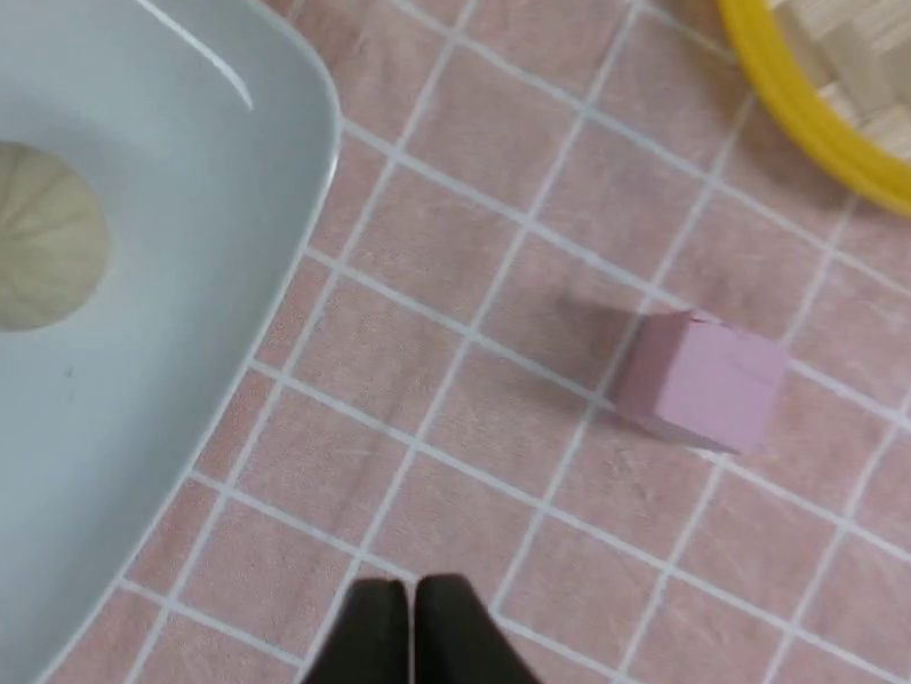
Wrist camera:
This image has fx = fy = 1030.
Horizontally in the image, the basket at (903, 49) is, relative to the pink cube at (700, 383), to the right.
the on-screen vertical direction for getting the basket at (903, 49) to the pink cube at (700, 383) is down
